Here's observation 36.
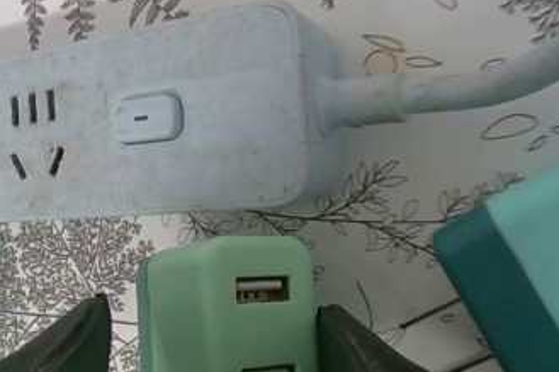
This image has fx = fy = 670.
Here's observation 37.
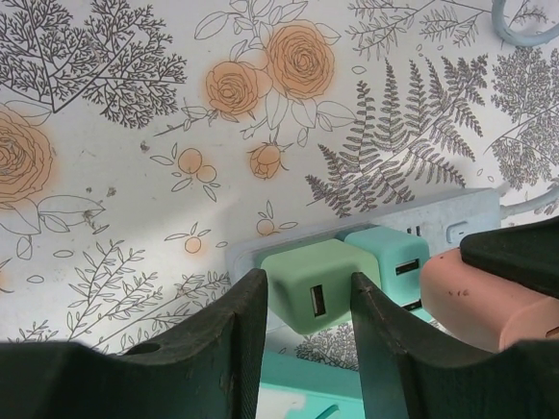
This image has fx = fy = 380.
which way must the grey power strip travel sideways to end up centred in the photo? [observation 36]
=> right
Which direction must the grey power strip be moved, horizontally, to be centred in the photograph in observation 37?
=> left
